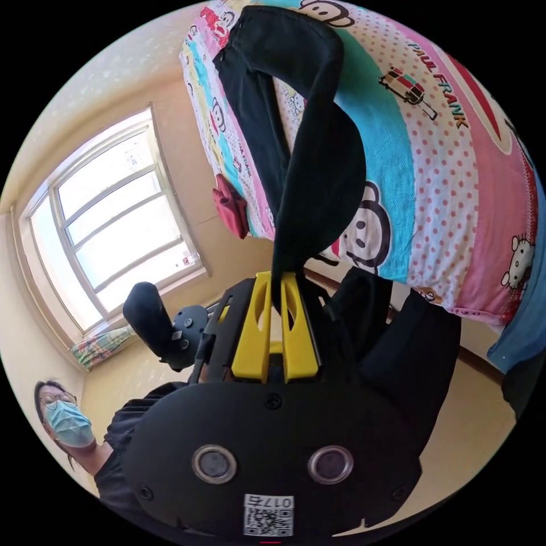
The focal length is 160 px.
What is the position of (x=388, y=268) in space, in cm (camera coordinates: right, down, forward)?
(25.0, -2.2, 29.2)

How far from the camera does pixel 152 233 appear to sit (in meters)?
1.43

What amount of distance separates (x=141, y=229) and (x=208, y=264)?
34.97 inches

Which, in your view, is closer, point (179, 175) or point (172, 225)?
point (179, 175)

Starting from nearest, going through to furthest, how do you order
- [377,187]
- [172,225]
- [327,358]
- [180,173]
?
1. [327,358]
2. [377,187]
3. [180,173]
4. [172,225]

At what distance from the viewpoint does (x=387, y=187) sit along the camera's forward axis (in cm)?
22.3

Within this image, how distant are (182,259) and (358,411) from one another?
6.513ft

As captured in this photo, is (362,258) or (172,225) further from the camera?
(172,225)

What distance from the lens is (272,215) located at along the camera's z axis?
591mm

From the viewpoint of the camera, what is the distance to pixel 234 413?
0.04 metres

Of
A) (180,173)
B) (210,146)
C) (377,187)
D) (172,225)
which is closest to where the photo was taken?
(377,187)

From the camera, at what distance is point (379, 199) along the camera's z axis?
9.86 inches

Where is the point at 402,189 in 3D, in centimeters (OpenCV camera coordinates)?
(23.1, -16.0, 20.1)

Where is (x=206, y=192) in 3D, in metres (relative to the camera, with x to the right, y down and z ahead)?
(-0.671, -0.859, 1.363)

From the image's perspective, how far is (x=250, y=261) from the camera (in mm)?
1964

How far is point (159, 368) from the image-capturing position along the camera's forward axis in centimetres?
113.4

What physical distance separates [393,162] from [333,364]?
0.32 meters

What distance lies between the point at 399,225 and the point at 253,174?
0.59 meters

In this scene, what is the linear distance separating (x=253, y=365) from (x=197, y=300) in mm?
1948

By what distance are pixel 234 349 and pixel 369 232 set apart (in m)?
0.35

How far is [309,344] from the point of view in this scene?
0.227 feet

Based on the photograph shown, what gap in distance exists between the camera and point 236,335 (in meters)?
0.07

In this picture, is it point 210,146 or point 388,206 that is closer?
point 388,206
